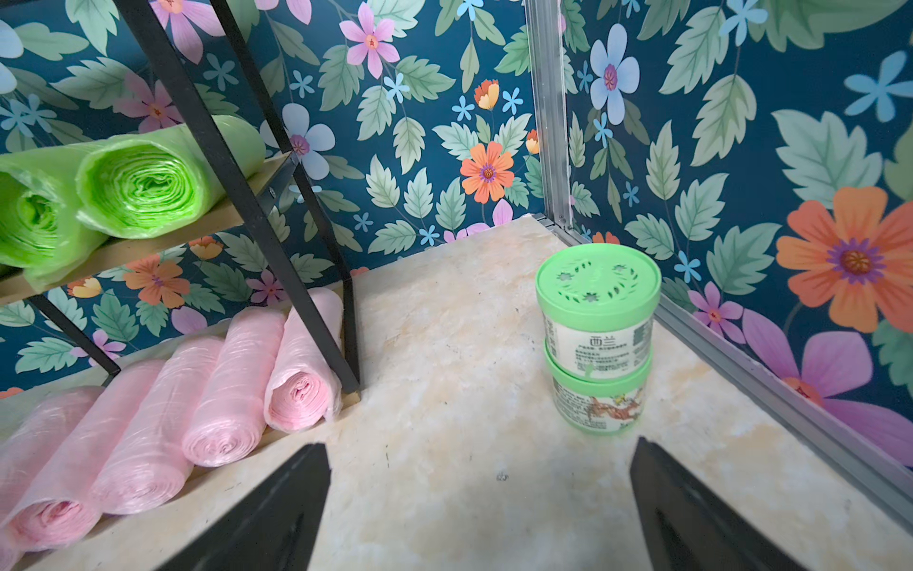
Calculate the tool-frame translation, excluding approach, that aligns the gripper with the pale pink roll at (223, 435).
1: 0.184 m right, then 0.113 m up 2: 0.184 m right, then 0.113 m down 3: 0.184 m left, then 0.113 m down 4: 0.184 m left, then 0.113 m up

3

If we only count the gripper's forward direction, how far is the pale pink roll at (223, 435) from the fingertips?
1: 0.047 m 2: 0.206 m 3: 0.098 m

3

